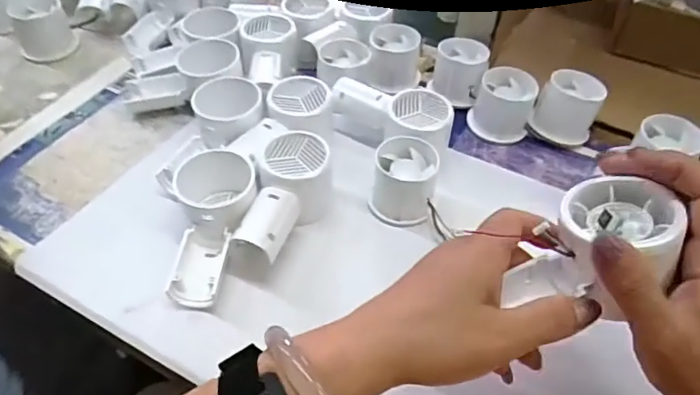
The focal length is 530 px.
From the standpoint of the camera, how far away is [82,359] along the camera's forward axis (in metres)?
0.62

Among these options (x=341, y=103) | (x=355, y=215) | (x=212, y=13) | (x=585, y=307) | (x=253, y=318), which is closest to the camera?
(x=585, y=307)

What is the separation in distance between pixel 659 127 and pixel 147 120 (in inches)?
18.50

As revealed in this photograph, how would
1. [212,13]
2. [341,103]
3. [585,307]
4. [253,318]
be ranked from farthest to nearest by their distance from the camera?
1. [212,13]
2. [341,103]
3. [253,318]
4. [585,307]

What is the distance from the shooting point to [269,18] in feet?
1.78

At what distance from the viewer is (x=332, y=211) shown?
429 millimetres

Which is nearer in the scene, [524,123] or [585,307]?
[585,307]

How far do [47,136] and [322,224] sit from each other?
288 mm

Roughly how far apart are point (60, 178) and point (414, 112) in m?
0.31

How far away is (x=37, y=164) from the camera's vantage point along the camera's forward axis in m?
0.47

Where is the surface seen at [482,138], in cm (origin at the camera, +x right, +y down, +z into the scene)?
(12.7, -5.7, 50.7)

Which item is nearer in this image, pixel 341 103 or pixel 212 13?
pixel 341 103

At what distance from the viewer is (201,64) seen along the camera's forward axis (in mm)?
498

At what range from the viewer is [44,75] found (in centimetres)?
56.5

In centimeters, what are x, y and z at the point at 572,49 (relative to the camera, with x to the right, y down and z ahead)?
(27.0, -17.9, 64.4)

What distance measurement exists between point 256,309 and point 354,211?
4.42 inches

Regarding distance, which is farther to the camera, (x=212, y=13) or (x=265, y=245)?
(x=212, y=13)

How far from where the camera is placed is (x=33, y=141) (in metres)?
0.49

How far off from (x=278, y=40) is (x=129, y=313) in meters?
0.30

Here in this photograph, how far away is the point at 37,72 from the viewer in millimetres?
565

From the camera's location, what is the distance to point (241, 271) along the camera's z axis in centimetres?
41.2

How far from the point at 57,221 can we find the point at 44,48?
25.6 cm

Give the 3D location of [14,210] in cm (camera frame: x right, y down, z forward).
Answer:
(-27.6, 1.1, 43.7)
